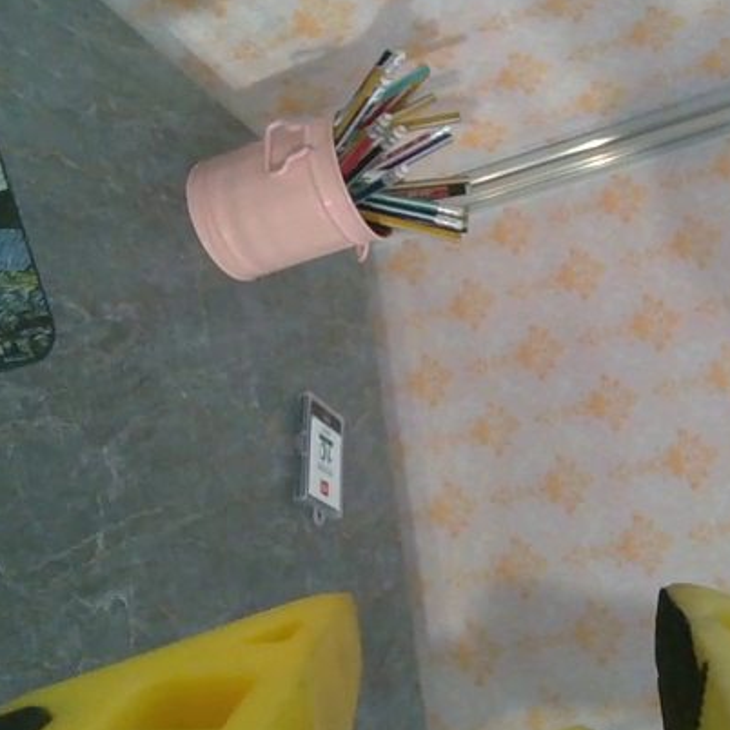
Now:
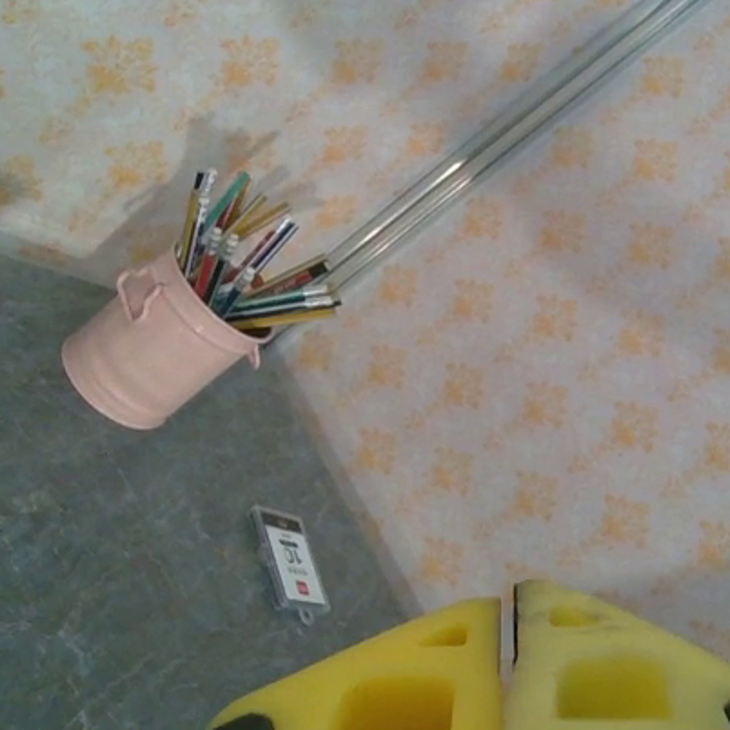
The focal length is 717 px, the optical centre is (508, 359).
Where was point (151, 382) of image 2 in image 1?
[262, 237]
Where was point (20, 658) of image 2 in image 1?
[64, 460]
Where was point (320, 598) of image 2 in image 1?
[336, 503]
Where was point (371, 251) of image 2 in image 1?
[500, 187]
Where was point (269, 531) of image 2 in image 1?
[313, 421]
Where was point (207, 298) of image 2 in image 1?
[349, 178]
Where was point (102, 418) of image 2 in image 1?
[203, 253]
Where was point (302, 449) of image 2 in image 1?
[364, 351]
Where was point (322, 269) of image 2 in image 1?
[460, 190]
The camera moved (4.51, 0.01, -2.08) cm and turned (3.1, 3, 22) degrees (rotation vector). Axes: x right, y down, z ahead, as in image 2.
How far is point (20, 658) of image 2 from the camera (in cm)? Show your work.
Match in image 1: (64, 460)
Lens distortion: small
With the camera's turn undone = (64, 460) rotated by (-3.1, -3, -22) degrees = (86, 678)
Disparity in x = 86 - 20 = 66 px
Pixels from centre = 86 - 508 = -422 px
Depth = (focal length * move right - pixels from centre * move ahead) / disparity = (717 * 4.51 - (-422) * (-2.08)) / 66 = (3233.67 - 877.76) / 66 = 2355.91 / 66 = 35.7 cm
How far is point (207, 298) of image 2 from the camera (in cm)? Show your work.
Match in image 1: (349, 178)
Lens distortion: small
With the camera's turn undone = (349, 178) rotated by (-3.1, -3, -22) degrees = (262, 295)
Disparity in x = 262 - 207 = 55 px
Pixels from centre = 262 - 508 = -246 px
Depth = (focal length * move right - pixels from centre * move ahead) / disparity = (717 * 4.51 - (-246) * (-2.08)) / 55 = (3233.67 - 511.68) / 55 = 2721.99 / 55 = 49.5 cm
